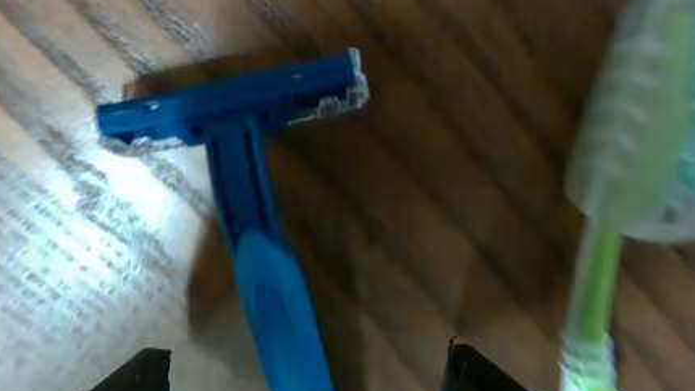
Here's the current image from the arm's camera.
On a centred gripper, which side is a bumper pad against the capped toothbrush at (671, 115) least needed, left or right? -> left
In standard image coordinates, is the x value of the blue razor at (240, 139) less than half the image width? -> yes
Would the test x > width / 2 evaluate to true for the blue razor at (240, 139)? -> no
